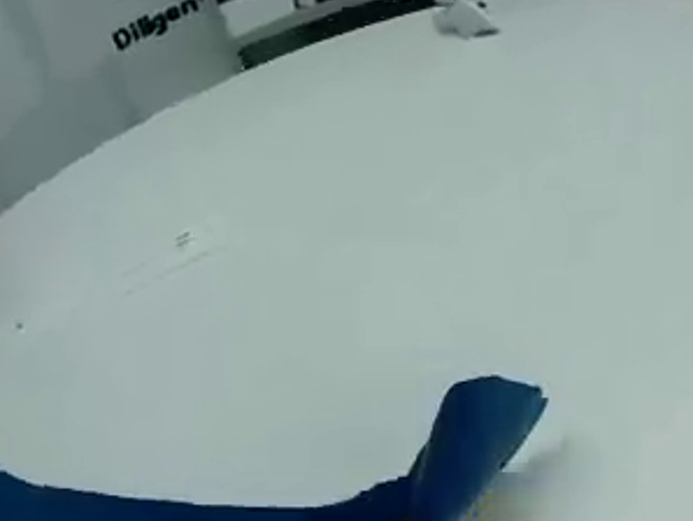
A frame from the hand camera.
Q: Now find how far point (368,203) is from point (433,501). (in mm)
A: Around 252 mm.
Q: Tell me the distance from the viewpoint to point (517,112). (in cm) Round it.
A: Around 38 cm.
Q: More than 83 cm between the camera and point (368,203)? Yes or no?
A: No.
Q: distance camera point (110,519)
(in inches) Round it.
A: Around 8 in.
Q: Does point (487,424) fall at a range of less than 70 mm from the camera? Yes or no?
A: No.
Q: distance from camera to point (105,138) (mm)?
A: Around 2359 mm.
